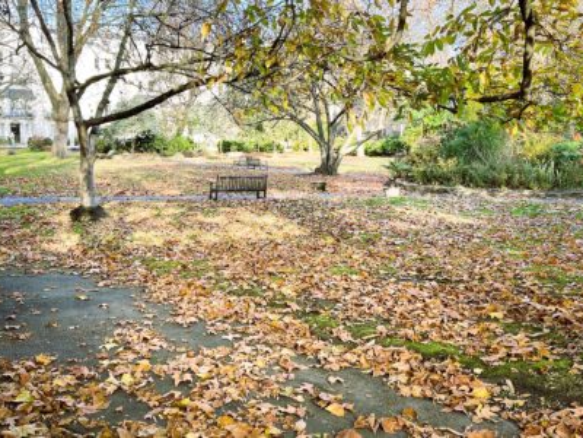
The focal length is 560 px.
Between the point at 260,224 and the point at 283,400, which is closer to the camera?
the point at 283,400

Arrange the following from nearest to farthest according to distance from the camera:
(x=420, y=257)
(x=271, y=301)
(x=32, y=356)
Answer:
(x=32, y=356), (x=271, y=301), (x=420, y=257)

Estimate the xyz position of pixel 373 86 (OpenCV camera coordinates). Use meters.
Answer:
(0.88, -1.41, 5.99)

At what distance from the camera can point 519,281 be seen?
8315 mm

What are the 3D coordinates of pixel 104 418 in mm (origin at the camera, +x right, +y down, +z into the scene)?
(-1441, 1530, 4213)

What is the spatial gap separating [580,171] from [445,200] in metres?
5.94

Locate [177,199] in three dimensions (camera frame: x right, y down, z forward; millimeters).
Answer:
(-3827, -657, 18409)

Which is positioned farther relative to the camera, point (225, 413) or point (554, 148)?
point (554, 148)

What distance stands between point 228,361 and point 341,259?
478 cm

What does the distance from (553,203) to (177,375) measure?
15.7m

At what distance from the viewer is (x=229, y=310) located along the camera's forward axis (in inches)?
279

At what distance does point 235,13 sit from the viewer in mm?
9980

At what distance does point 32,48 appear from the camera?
12916 mm

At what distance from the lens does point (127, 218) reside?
1367 centimetres

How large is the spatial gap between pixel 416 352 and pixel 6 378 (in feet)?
12.6

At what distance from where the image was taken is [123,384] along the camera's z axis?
4.81 metres

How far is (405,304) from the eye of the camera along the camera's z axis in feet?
23.7

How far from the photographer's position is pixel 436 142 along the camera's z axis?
24005 millimetres

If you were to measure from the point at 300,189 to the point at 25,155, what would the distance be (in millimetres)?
24453

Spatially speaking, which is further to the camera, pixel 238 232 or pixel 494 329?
pixel 238 232

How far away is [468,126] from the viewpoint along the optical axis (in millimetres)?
22274

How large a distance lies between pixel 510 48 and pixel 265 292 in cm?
438

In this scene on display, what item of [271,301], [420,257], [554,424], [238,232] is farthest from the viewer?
[238,232]
